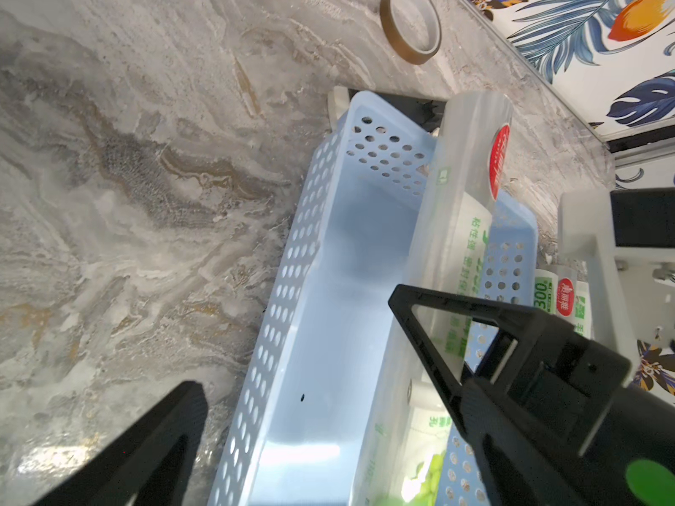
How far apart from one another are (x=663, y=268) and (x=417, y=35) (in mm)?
357

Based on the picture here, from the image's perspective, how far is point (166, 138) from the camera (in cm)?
21.3

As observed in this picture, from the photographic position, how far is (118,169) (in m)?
0.20

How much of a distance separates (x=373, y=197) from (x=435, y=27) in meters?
0.25

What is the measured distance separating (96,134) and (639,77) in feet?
2.91

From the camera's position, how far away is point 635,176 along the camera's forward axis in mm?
715

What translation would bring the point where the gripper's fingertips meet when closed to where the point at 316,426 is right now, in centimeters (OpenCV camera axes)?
(-1.8, 9.7, 16.0)

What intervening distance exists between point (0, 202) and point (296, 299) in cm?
18.7

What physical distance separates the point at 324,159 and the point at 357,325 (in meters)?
0.15

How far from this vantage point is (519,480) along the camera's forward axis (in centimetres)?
7.9

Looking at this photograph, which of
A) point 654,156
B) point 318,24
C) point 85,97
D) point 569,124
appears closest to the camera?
point 85,97

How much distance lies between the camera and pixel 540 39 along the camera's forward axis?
50.9 cm

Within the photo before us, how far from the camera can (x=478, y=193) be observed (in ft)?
0.62

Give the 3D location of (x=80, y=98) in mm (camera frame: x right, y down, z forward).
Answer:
(-177, -100, 189)

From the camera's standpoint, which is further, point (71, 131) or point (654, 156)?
point (654, 156)

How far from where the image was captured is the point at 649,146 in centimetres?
69.0

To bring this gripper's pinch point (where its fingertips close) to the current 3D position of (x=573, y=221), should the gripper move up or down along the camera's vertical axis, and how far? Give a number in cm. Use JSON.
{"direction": "up", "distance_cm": 6.5}

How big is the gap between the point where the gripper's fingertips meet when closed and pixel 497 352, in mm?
100

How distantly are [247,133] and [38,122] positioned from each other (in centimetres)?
13.3

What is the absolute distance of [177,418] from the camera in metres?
0.08

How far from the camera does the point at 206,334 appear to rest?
0.717ft

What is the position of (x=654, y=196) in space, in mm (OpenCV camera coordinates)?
(172, -29, 153)

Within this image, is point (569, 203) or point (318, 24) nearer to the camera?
point (569, 203)

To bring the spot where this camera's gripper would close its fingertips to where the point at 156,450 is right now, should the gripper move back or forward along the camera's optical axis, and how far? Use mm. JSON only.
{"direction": "back", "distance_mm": 23}

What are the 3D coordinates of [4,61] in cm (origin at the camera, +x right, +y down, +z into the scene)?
(-21.0, -11.3, 17.1)

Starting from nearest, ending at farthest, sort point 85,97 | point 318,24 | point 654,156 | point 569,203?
point 569,203 → point 85,97 → point 318,24 → point 654,156

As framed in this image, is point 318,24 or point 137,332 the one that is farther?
point 318,24
